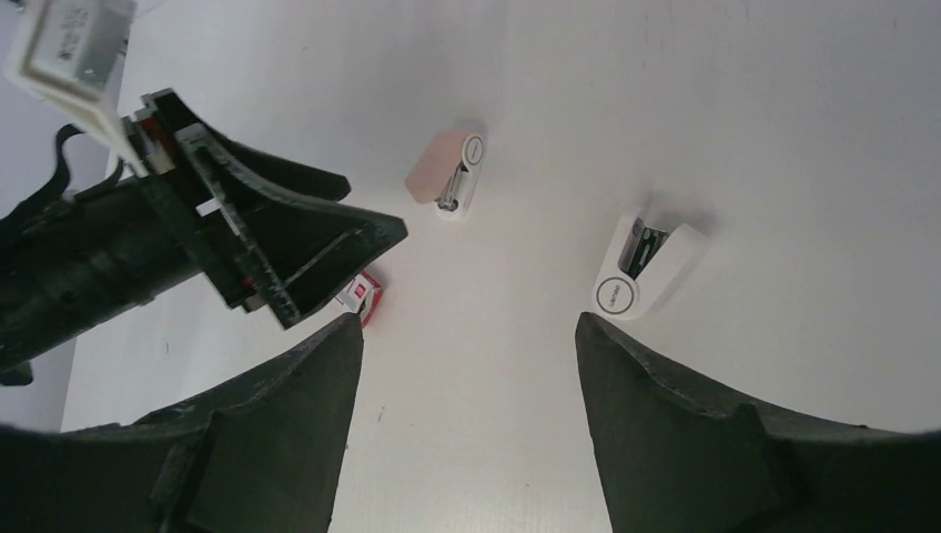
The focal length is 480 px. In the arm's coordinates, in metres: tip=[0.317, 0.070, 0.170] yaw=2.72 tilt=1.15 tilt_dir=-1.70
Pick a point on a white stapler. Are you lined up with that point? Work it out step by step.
White stapler: at (645, 272)
Spot straight below the gripper: (619, 334)
Offset right in the image ≈ 0.023 m
Offset up in the image ≈ 0.032 m
Image right, in the arm's axes = (cos(yaw), sin(yaw)) = (cos(2.72), sin(2.72)) = (-0.912, 0.409)
Image up, in the arm's axes = (-sin(yaw), cos(yaw)) = (-0.409, -0.912)
Move = offset right * image right + offset up * image up = 0.023 * (-0.912, 0.409) + 0.032 * (-0.409, -0.912) = (-0.034, -0.020) m
Target = tip + move = (0.317, 0.070) + (-0.034, -0.020) = (0.283, 0.050) m
Distance to move = sqrt((-0.034)^2 + (-0.020)^2) = 0.039 m
Lined up (within 0.02 m)? 0.039 >= 0.02, so no
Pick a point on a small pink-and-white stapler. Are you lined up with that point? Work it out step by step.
Small pink-and-white stapler: at (451, 172)
Spot straight below the gripper: (619, 334)
Offset right in the image ≈ -0.102 m
Offset up in the image ≈ 0.113 m
Image right, in the arm's axes = (cos(yaw), sin(yaw)) = (cos(2.72), sin(2.72)) = (-0.912, 0.409)
Image up, in the arm's axes = (-sin(yaw), cos(yaw)) = (-0.409, -0.912)
Move = offset right * image right + offset up * image up = -0.102 * (-0.912, 0.409) + 0.113 * (-0.409, -0.912) = (0.047, -0.145) m
Target = tip + move = (0.317, 0.070) + (0.047, -0.145) = (0.364, -0.075) m
Distance to move = sqrt(0.047^2 + (-0.145)^2) = 0.152 m
Lined up (within 0.02 m)? 0.152 >= 0.02, so no
